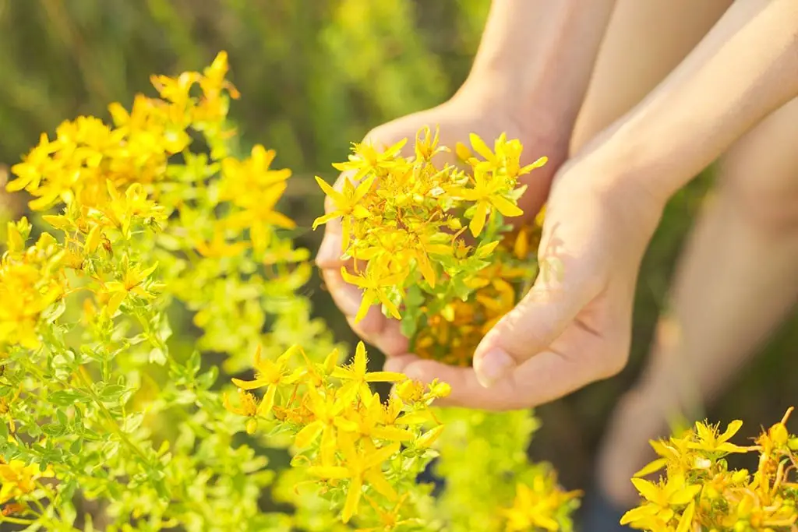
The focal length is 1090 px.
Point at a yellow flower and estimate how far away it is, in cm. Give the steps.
Pixel: (359, 471)
Edge pixels: (341, 512), (397, 442)
Span in pixels = √((397 - 341)² + (512 - 442)²) = 90 px
Actual span ≈ 3.5 cm
Depth = focal length · actual span / span in pixels = 1090 · 3.5 / 90 = 42.4 cm
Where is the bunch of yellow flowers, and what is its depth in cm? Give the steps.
Pixel: (433, 238)
Edge pixels: (397, 142), (478, 342)
Span in pixels = √((478 - 397)² + (342 - 142)²) = 216 px
Actual span ≈ 9.2 cm
Depth = focal length · actual span / span in pixels = 1090 · 9.2 / 216 = 46.4 cm
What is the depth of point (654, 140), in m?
0.543
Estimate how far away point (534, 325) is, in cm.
48.5
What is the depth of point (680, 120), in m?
0.538
